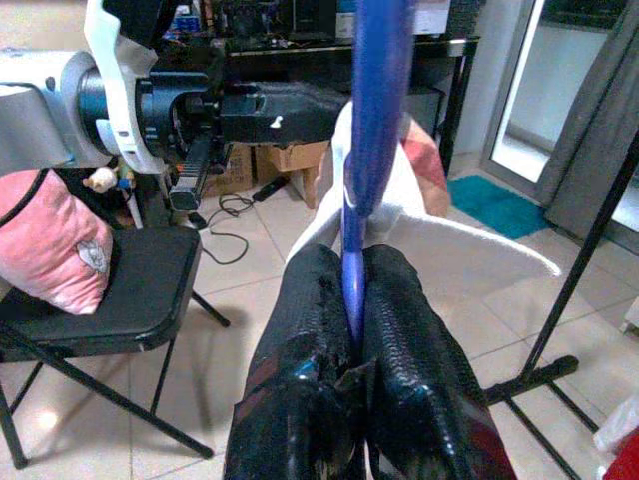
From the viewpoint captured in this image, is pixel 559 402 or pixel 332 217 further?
pixel 559 402

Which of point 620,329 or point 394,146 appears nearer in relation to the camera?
point 394,146

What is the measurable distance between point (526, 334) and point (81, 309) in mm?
1079

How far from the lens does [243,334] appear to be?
3.662 feet

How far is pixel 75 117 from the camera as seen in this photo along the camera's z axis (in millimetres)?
192

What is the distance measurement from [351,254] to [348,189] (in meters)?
0.01

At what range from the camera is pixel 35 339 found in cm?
71.9

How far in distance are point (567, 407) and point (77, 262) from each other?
1.11 metres

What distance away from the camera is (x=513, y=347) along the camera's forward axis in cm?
105.9

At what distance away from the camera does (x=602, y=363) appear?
1020 mm

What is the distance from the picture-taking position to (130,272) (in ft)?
2.81

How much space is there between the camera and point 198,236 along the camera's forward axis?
960mm

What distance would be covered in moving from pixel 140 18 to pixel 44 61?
0.182 ft

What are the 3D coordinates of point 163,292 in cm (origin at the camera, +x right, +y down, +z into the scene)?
(-32.6, 11.1, 81.3)

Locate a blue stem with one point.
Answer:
(374, 100)

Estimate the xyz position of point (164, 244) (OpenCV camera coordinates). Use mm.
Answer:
(-369, 15, 927)

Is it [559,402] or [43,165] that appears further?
[559,402]

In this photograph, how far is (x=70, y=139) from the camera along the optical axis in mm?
202
